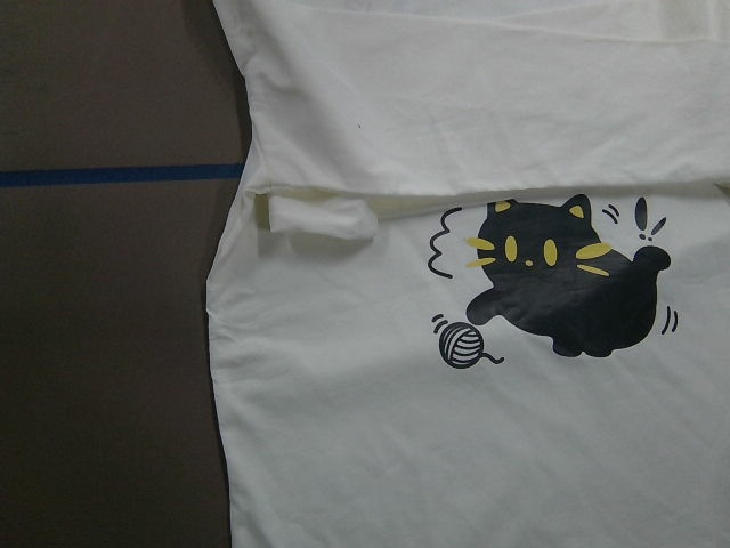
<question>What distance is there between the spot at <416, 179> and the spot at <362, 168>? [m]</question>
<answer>0.039m</answer>
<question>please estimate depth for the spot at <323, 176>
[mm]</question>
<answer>358mm</answer>
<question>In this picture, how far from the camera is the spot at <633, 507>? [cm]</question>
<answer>36.1cm</answer>
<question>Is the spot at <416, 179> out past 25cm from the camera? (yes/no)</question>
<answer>yes</answer>
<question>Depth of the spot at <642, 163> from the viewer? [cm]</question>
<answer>41.1cm</answer>
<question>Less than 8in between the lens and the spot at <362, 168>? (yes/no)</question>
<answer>no</answer>
